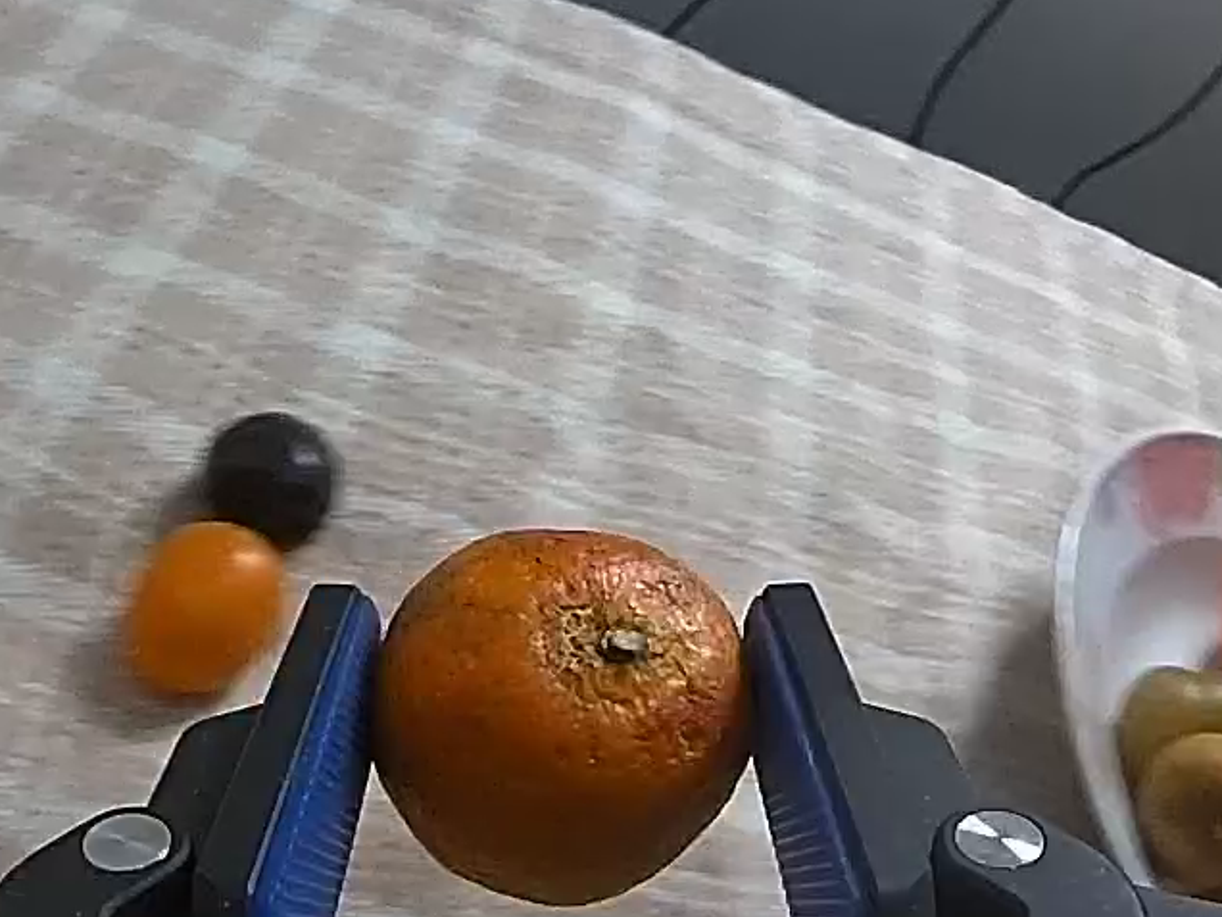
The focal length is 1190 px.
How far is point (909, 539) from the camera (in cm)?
26.1
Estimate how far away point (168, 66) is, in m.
0.28
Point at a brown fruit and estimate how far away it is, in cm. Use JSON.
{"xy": [560, 679], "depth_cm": 10.3}
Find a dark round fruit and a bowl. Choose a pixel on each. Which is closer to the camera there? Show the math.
Dark round fruit: pixel (271, 471), depth ≈ 19.7 cm
Bowl: pixel (1167, 514), depth ≈ 26.5 cm
Compare the depths: 19.7 < 26.5
Closer: dark round fruit
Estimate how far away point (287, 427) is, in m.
0.20
